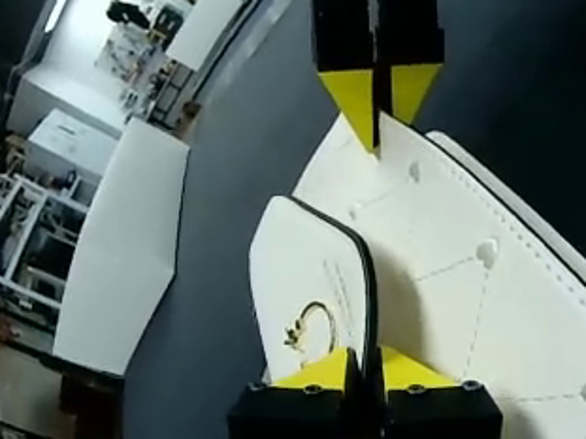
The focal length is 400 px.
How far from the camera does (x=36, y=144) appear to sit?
419.5 centimetres

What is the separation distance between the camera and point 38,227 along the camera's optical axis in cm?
356.8

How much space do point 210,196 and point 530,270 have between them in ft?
1.584

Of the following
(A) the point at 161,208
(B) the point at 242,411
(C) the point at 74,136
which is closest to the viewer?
(B) the point at 242,411

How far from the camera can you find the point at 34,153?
13.874 ft

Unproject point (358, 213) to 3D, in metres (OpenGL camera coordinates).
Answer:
(0.028, 0.002, -0.168)

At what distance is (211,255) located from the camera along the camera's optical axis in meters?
0.443

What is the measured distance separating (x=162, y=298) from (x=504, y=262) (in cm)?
54.4

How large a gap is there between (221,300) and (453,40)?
298 mm

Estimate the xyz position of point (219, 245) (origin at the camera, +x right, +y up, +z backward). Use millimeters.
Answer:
(-81, -29, -434)

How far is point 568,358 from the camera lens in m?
0.075

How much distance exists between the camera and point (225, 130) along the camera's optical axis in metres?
0.620

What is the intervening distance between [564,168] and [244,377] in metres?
0.257

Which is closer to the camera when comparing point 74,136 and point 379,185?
point 379,185

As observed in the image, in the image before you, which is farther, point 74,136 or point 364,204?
point 74,136

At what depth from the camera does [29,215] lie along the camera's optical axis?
3.486m

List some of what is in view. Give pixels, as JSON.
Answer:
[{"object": "small gold clasp", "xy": [311, 321]}]

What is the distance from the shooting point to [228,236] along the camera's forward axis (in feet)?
1.382
